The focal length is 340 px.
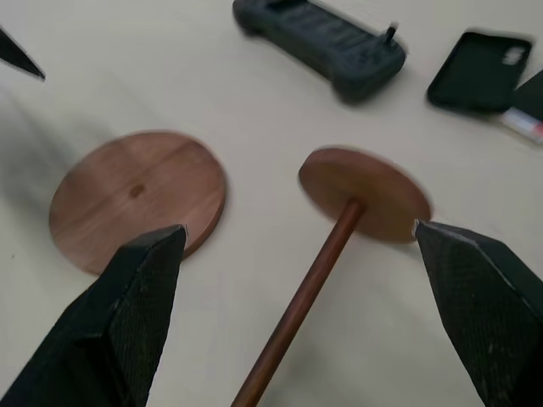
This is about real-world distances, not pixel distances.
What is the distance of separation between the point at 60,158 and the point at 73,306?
286 mm

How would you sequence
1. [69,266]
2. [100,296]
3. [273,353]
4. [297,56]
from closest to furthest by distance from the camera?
1. [100,296]
2. [273,353]
3. [69,266]
4. [297,56]

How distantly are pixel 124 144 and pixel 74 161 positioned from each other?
0.159 ft

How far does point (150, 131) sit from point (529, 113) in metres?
0.355

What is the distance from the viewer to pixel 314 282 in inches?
7.52

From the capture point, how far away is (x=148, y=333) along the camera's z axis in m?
0.071

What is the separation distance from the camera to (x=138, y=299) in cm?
6.6

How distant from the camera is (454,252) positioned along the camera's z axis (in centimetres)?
8.1

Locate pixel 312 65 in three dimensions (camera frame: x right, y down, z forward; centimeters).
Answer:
(5.0, -14.8, 35.7)

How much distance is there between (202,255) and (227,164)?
87 mm

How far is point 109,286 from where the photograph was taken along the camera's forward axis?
0.064 m

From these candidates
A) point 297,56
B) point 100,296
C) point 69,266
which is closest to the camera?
point 100,296

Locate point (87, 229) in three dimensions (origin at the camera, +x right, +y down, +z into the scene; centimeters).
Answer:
(-13.4, 2.0, 24.8)

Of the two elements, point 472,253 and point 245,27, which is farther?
point 245,27

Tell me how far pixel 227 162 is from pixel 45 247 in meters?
0.157

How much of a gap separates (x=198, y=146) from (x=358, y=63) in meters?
0.170

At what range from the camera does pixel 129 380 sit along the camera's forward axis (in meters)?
0.062

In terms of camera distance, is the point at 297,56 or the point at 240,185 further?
the point at 297,56

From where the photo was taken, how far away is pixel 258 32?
15.85 inches

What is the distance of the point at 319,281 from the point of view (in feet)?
0.630

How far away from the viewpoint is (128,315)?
0.205ft

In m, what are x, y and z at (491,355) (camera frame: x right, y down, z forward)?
(0.046, 0.031, 0.066)

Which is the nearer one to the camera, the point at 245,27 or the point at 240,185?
the point at 240,185
